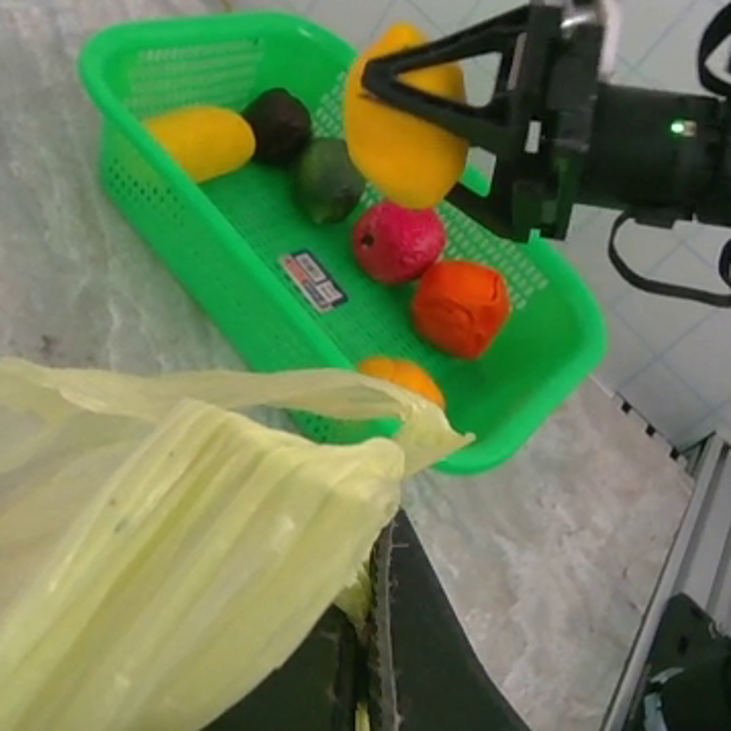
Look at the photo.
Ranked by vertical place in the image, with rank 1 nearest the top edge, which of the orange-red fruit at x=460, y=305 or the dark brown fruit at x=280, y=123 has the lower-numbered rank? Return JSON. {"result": "the dark brown fruit"}
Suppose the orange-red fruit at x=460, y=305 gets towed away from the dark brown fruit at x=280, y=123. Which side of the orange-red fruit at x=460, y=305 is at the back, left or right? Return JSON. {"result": "left"}
